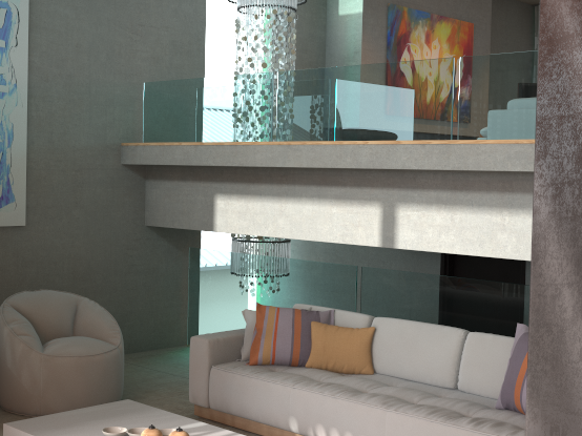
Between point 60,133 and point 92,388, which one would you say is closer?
point 92,388

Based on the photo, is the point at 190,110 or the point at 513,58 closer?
the point at 513,58

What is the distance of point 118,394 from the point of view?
6.69 meters

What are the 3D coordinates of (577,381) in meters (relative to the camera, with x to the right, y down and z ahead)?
(0.36, 0.21, 1.20)

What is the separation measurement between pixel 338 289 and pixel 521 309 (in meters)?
1.67

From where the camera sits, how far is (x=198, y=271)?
899 cm

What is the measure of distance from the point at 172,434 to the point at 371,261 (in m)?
4.37

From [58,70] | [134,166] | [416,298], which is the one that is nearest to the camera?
[416,298]

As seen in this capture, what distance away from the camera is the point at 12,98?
7.57m

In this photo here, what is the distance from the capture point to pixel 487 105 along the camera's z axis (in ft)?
20.2

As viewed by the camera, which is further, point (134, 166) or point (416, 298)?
point (134, 166)

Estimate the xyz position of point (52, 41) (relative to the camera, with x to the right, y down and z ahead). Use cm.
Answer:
(-205, -151, 786)

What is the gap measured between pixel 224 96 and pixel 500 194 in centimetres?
269

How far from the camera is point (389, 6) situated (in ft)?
34.4

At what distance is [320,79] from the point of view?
711 centimetres

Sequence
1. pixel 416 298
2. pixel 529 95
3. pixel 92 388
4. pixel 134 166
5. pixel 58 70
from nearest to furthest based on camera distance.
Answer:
pixel 529 95, pixel 92 388, pixel 416 298, pixel 58 70, pixel 134 166

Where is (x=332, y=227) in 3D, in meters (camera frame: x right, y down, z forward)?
(0.32, 0.07, 7.17)

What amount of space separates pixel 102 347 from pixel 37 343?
458 millimetres

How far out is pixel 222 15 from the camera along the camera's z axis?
948 cm

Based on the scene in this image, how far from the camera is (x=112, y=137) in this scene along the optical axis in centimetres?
839

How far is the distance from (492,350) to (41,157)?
13.7 feet

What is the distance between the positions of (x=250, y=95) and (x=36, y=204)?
206 centimetres

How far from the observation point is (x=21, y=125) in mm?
7654
